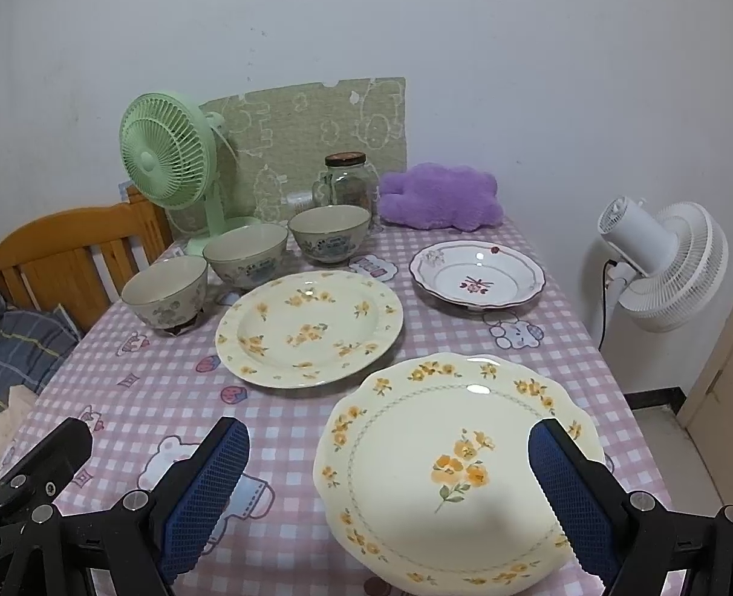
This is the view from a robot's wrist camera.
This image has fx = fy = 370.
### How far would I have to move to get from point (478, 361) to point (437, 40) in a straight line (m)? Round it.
0.58

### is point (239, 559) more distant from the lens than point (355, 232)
No.

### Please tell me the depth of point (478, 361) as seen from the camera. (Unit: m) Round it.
0.34

